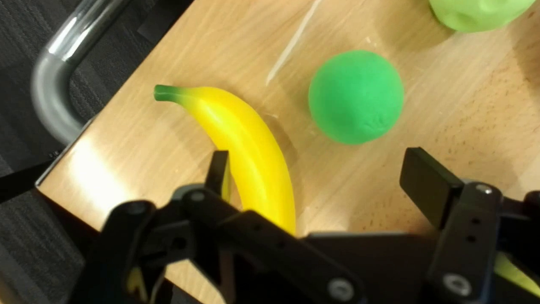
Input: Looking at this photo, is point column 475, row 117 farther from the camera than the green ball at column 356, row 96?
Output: Yes.
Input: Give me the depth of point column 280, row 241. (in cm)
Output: 8.2 centimetres.
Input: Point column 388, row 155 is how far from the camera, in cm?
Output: 24.2 centimetres.
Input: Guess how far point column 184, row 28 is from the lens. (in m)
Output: 0.222 metres.
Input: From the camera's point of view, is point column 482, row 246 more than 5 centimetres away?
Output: Yes.
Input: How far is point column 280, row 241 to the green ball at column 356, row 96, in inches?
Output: 5.0 inches.
